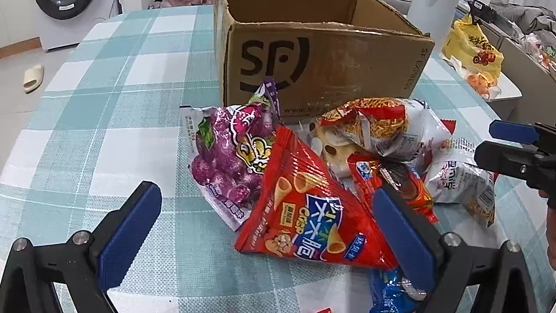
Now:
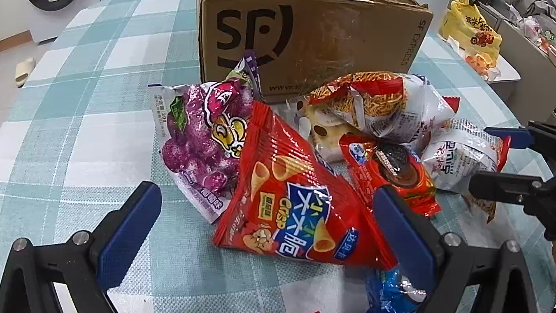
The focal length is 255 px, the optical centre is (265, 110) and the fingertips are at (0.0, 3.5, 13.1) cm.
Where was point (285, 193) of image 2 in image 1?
[304, 203]
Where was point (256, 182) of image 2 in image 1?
[279, 194]
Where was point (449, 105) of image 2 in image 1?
[446, 127]
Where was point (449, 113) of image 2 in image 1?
[446, 134]
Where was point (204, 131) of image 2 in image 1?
[231, 150]
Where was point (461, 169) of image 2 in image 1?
[462, 184]
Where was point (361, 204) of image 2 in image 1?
[367, 215]
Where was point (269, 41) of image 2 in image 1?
[287, 69]
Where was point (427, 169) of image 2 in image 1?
[428, 186]
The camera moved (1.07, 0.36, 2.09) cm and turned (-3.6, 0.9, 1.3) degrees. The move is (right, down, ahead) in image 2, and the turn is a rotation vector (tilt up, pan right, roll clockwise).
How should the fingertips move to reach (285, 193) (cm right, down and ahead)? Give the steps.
Same point in image 1: (304, 203)
Lens distortion: too large to triangulate
Estimated depth ~ 10.8 cm
Right of the camera ~ 0.9 cm
Down from the camera ~ 3.7 cm
Offset = (right, down, depth) - fingertips = (0.9, 3.7, 10.8) - (0.0, 3.5, 13.1) = (0.9, 0.2, -2.3) cm
If I closed now, would that point be between the fingertips? yes
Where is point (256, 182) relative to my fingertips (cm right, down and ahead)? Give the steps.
Same point in image 1: (279, 194)
Lens distortion: too large to triangulate
Estimated depth ~ 11.5 cm
Right of the camera = (x - centre x) * depth / focal length = (256 - 265) * 11.5 / 255 = -0.4 cm
Down from the camera = (y - centre y) * depth / focal length = (182 - 110) * 11.5 / 255 = 3.2 cm
Offset = (right, down, depth) - fingertips = (-0.4, 3.2, 11.5) - (0.0, 3.5, 13.1) = (-0.4, -0.3, -1.6) cm
If I closed now, would that point be between the fingertips? yes
